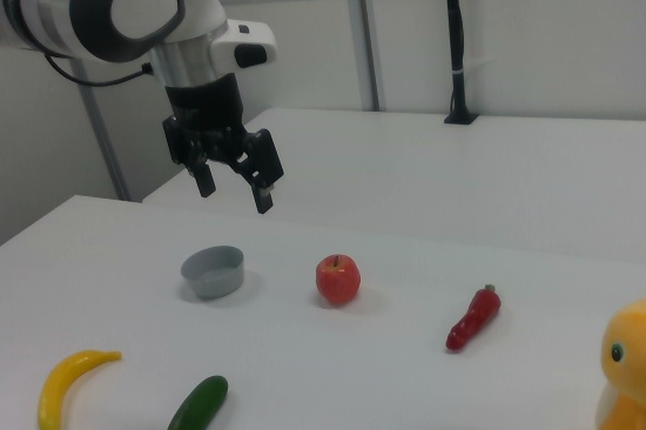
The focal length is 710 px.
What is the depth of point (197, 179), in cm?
86.2
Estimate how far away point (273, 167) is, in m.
0.801
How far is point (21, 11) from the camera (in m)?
0.632
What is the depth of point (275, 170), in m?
0.799
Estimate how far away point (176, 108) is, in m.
0.759
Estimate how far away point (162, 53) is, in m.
0.705
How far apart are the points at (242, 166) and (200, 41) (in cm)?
14.8
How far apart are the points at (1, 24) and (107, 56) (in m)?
0.113
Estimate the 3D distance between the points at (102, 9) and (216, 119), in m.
0.182
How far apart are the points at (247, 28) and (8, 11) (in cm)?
22.4
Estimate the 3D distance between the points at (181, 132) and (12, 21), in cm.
22.3
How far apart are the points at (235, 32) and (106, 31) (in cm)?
15.6
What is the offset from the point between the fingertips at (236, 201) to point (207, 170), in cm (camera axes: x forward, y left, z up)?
0.7, 3.7, 3.8
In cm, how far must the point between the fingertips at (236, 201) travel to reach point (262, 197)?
5.7
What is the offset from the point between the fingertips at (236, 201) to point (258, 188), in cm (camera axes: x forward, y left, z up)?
-5.1, -3.4, 1.0
